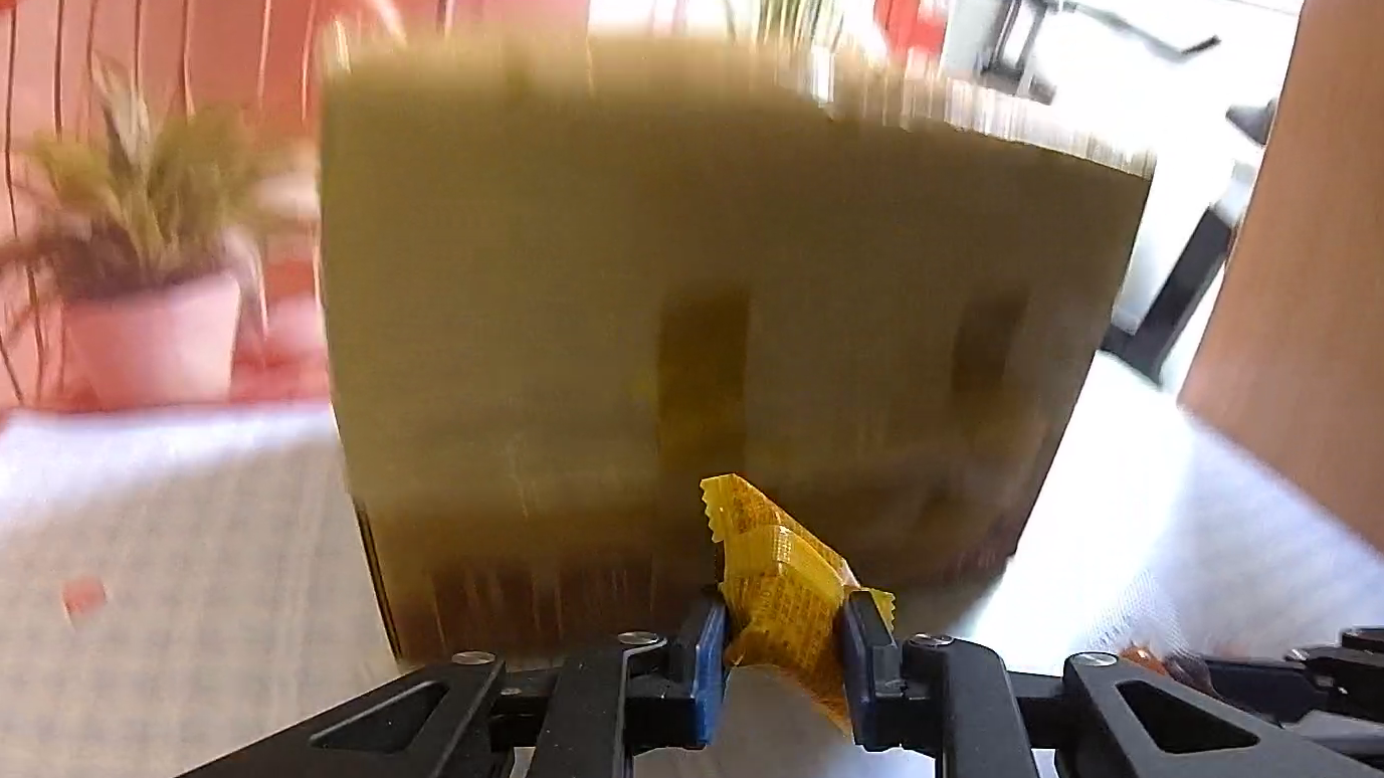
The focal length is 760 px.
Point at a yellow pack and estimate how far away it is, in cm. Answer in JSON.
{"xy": [786, 593], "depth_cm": 13.1}
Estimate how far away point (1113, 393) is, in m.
0.581
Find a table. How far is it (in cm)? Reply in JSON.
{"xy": [173, 553], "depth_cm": 26.3}
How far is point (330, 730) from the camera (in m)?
0.071
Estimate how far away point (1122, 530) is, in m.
0.409
